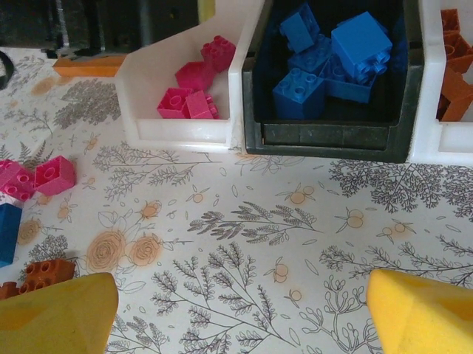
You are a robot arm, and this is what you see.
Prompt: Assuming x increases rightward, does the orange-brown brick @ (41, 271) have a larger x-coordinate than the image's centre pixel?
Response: no

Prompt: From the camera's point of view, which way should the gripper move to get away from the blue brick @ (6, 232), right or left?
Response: right

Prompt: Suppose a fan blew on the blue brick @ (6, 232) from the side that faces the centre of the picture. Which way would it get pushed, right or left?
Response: left

